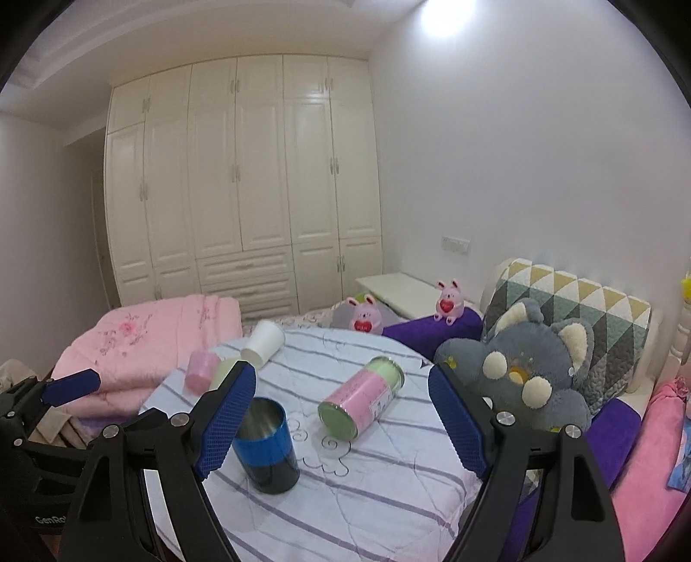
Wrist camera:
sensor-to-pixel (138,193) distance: 1.5 meters
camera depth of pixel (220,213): 1.8 meters
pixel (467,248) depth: 1.3 meters
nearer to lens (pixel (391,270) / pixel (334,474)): pixel (334,474)
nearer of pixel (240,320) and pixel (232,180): pixel (240,320)
